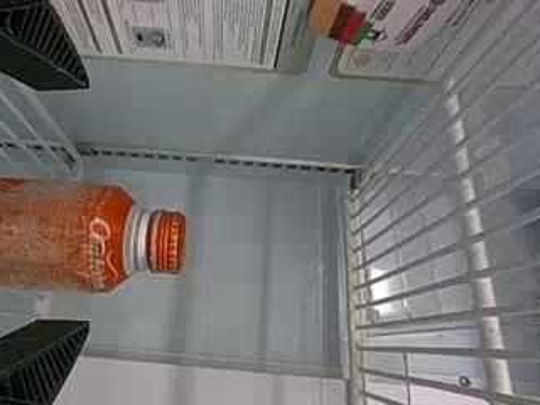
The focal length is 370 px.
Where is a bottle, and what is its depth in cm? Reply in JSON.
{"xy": [43, 235], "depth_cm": 19.3}
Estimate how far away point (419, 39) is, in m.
0.205
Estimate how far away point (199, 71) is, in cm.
25.1
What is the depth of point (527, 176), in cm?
15.3
